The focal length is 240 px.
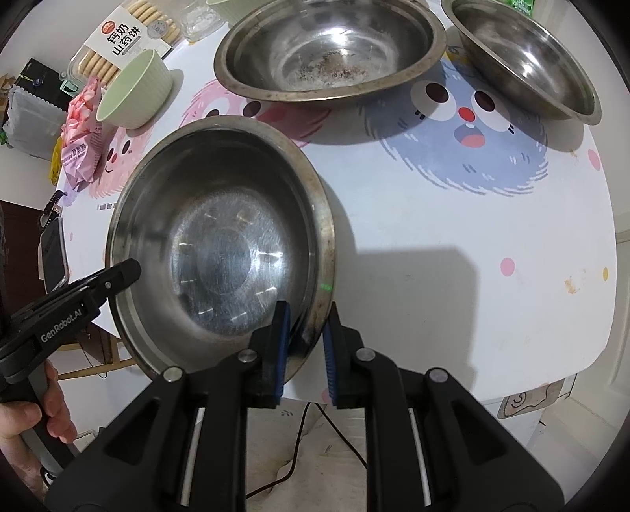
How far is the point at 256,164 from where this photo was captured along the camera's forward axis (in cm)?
14.4

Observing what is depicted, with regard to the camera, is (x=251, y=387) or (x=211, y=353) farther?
(x=211, y=353)

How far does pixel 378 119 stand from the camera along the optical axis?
15.7 centimetres

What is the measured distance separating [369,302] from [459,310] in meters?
0.062

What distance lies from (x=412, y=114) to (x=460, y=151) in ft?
0.151

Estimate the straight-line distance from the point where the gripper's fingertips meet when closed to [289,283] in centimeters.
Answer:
3.0

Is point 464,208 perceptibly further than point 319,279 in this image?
Yes

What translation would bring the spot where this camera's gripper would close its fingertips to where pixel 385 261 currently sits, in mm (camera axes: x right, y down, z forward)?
(50, -28, 18)

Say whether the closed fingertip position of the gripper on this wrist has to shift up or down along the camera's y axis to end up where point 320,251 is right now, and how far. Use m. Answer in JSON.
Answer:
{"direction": "up", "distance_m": 0.035}

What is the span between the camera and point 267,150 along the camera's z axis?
0.411 ft

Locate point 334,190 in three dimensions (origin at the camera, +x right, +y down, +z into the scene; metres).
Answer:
(0.020, -0.039, 0.161)

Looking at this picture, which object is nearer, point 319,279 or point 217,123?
point 319,279

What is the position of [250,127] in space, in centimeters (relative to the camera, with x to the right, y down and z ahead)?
(-3.1, -6.8, 12.3)

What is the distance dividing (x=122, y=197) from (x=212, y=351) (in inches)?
5.48

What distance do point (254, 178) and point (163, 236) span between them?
95mm

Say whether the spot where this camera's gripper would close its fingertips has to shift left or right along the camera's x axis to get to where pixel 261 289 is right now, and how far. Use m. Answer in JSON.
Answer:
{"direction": "left", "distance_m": 0.031}

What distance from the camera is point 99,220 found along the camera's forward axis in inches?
9.64

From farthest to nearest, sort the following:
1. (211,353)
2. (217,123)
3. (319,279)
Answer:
(211,353) > (217,123) > (319,279)

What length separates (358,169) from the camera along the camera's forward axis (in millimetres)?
158

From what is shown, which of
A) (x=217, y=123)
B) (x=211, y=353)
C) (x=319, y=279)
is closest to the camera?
(x=319, y=279)

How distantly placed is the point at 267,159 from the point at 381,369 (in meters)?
0.121

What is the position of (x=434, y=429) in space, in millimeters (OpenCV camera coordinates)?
(36, 50, 45)

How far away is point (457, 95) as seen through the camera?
0.463ft

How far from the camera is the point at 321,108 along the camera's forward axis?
0.561ft

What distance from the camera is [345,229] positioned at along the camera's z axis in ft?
0.514

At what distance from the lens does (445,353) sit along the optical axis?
0.425 ft

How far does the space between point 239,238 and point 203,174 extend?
0.183 ft
